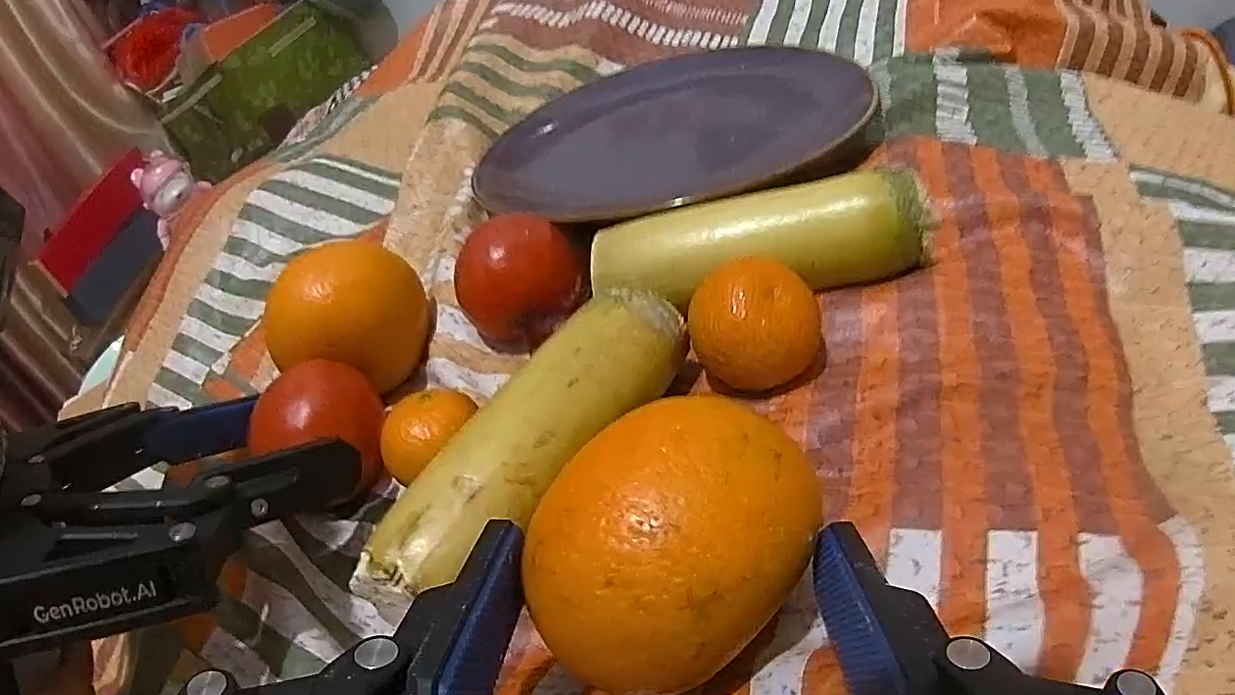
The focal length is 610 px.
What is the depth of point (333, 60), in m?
1.234
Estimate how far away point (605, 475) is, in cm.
10.4
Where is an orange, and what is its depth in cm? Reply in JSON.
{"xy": [668, 542], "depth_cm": 9.5}
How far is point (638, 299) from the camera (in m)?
0.169
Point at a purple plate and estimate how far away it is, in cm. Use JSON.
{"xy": [728, 122], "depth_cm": 27.3}
